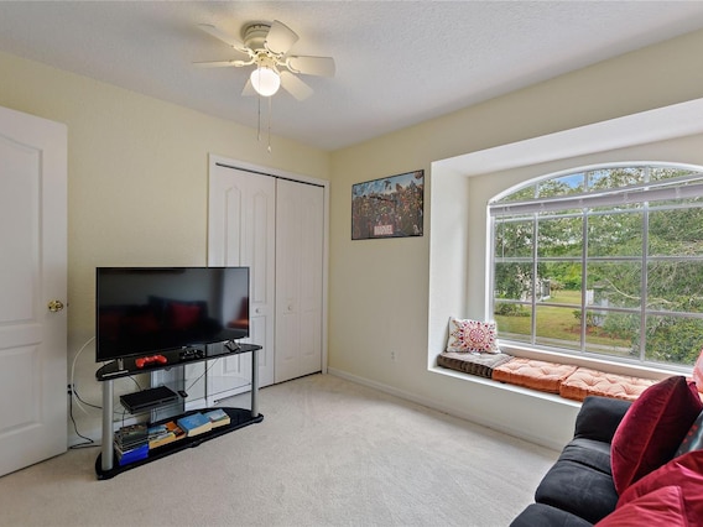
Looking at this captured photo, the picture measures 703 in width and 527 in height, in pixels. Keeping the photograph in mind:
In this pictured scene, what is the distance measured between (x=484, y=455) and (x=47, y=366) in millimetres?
2988

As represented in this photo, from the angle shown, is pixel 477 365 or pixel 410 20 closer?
pixel 410 20

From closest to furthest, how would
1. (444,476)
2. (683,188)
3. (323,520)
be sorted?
1. (323,520)
2. (444,476)
3. (683,188)

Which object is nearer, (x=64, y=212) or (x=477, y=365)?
(x=64, y=212)

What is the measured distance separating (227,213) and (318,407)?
2.00 metres

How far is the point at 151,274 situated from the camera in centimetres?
244

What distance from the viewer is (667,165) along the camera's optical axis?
2.71 meters

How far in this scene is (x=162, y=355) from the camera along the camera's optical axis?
2.57 metres

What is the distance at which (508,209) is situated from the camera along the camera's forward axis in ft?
11.6

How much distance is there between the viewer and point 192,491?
2.01 meters

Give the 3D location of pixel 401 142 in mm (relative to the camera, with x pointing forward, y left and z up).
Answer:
(3533, -505, 1217)

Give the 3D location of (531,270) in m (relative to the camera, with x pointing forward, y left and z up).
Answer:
(3.46, -1.78, -0.07)

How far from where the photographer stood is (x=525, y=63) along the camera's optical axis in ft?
7.62

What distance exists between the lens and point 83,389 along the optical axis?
256 centimetres

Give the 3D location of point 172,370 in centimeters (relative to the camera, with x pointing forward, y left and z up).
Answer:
(281, 143, -86)

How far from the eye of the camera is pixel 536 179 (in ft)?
11.0

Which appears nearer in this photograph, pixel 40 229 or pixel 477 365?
pixel 40 229

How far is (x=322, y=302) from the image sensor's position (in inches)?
166

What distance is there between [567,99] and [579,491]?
7.86ft

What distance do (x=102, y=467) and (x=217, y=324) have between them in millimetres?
1100

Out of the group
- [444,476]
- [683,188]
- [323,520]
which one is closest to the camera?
[323,520]

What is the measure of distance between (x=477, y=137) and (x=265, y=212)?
212 cm

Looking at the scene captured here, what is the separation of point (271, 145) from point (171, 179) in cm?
111
